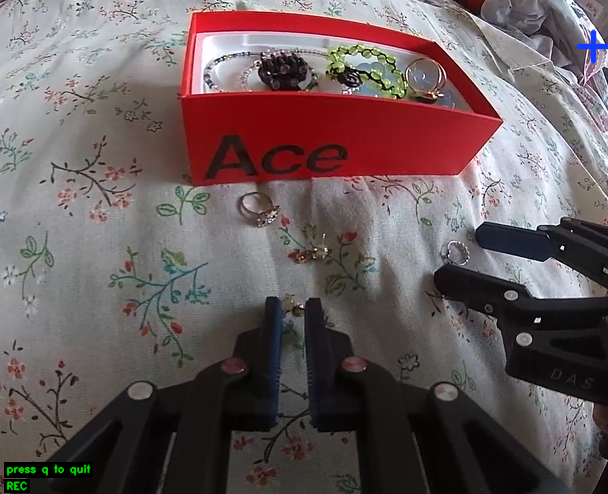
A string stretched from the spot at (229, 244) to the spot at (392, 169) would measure 10.5 centimetres.
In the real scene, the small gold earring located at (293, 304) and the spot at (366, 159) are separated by 8.6 centimetres, point to point.
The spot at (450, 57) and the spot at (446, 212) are 11.7 centimetres apart.
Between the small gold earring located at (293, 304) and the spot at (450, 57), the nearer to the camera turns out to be the small gold earring located at (293, 304).
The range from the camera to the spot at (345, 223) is 15.1 centimetres.
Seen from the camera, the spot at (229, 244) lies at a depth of 13.6 centimetres.
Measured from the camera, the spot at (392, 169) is 17.1 centimetres away.
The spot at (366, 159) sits 15.7 centimetres from the camera.
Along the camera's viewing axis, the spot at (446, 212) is 17.1 centimetres out.
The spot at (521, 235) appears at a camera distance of 15.1 centimetres.
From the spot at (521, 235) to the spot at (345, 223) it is 11.4 centimetres.
